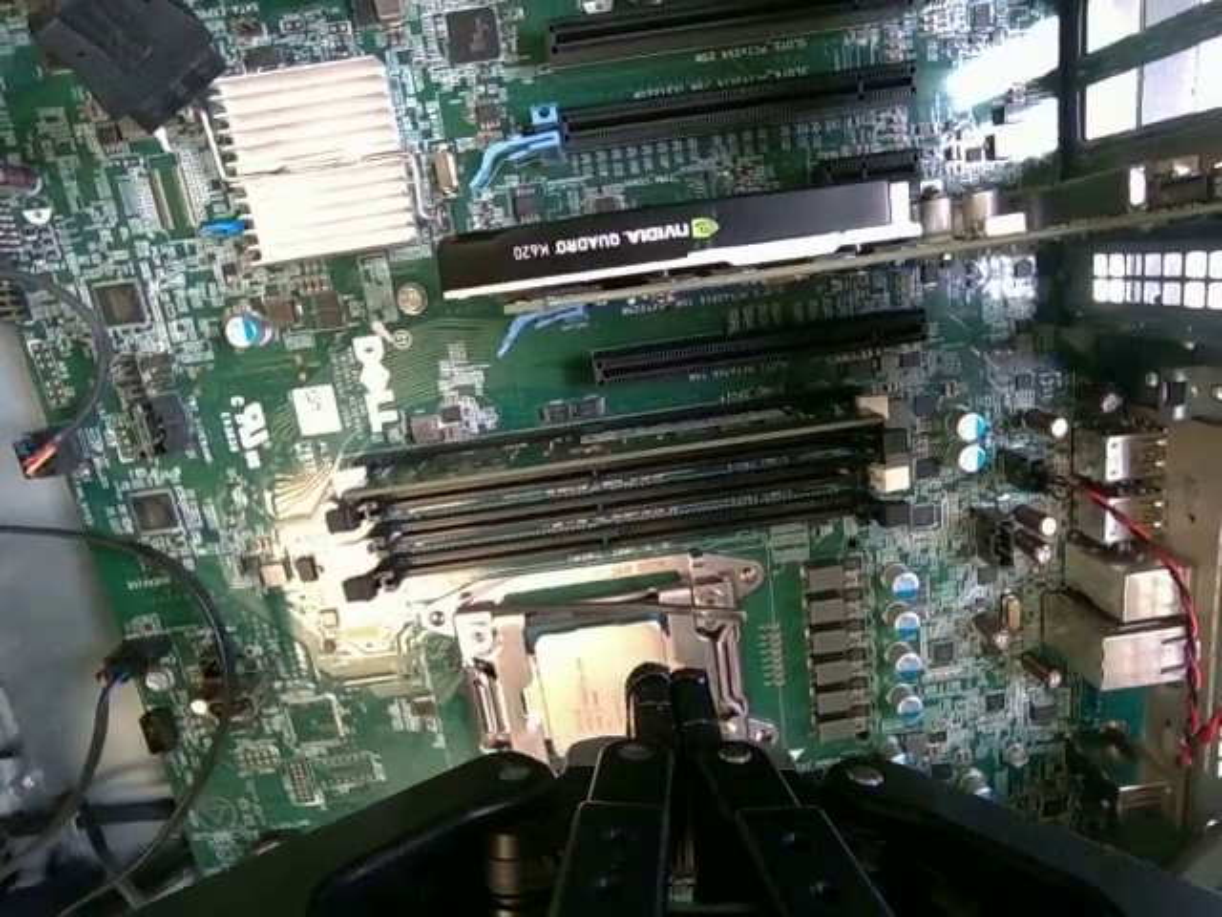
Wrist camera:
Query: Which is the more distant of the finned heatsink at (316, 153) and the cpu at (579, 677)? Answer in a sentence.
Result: The cpu sits farther back.
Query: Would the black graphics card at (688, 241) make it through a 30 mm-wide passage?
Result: Yes.
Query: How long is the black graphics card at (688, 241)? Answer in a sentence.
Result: My estimate is 85 mm.
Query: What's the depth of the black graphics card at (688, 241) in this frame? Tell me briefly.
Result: 133 mm.
